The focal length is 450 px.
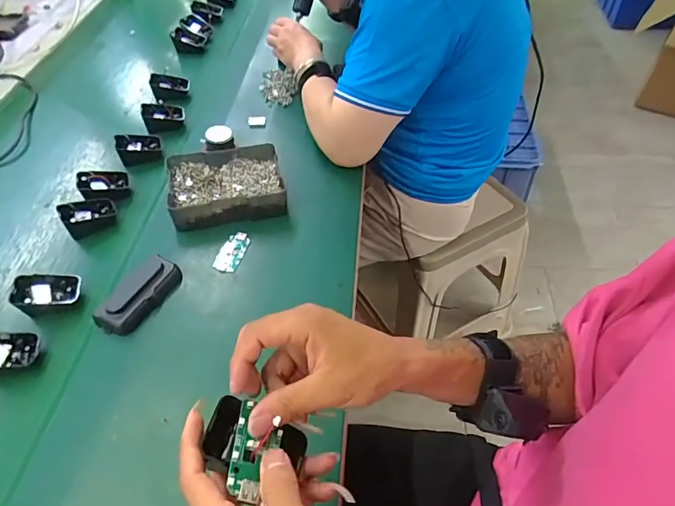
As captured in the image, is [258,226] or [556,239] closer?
[258,226]

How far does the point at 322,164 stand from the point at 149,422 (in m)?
0.446

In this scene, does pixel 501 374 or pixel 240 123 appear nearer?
pixel 501 374

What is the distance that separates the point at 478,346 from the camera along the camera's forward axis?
1.236 ft

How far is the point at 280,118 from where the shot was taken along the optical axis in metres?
0.826

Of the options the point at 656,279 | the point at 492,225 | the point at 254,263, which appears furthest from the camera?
the point at 492,225

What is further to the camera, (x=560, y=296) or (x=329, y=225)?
(x=560, y=296)

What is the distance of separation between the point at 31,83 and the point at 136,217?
47.4 cm

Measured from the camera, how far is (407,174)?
0.790 m

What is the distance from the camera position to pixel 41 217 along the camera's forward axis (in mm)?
663

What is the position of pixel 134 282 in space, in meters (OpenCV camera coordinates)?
(-0.244, 0.035, 0.542)

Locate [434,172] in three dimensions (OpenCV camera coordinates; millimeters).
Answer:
(167, -138, 772)

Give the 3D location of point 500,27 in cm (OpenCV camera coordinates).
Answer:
(23.1, -32.0, 64.0)

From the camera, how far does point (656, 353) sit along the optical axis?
29.1cm

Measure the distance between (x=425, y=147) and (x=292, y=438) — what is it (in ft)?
1.822

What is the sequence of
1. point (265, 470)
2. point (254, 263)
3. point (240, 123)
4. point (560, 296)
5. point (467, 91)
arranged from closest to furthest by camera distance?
point (265, 470) → point (254, 263) → point (467, 91) → point (240, 123) → point (560, 296)

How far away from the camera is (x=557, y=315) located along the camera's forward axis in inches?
54.01

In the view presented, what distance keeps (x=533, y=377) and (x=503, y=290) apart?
2.726 feet

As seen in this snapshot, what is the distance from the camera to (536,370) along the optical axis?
0.391 meters

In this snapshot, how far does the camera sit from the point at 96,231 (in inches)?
25.18

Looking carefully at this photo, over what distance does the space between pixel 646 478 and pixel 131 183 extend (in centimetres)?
72.0

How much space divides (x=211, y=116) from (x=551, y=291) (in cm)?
111.9

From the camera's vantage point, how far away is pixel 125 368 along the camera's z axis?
0.497 m
